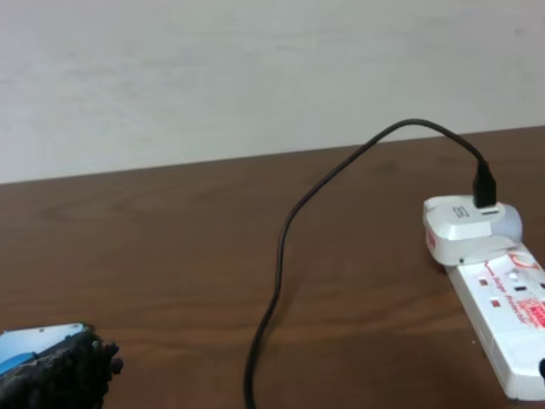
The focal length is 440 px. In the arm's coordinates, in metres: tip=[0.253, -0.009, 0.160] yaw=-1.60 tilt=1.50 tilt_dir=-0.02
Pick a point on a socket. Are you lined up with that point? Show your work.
Socket: pixel (510, 304)
Spot straight below the gripper: below the picture
Gap right in the picture ≈ 0.114 m
Gap up in the picture ≈ 0.163 m
Picture right, in the arm's axes = (cos(yaw), sin(yaw)) = (cos(-1.60), sin(-1.60)) = (-0.029, -1.000)
Picture up, in the arm's axes = (-sin(yaw), cos(yaw)) = (1.000, -0.029)
Move = gap right × picture right + gap up × picture up = 0.114 × (-0.029, -1.000) + 0.163 × (1.000, -0.029) = (0.160, -0.119) m
Goal = tip + move = (0.253, -0.009) + (0.160, -0.119) = (0.413, -0.128) m
Distance to move = √(0.160² + (-0.119)²) = 0.199 m
Lined up (within 0.02 m)? 0.199 ≥ 0.02, so no
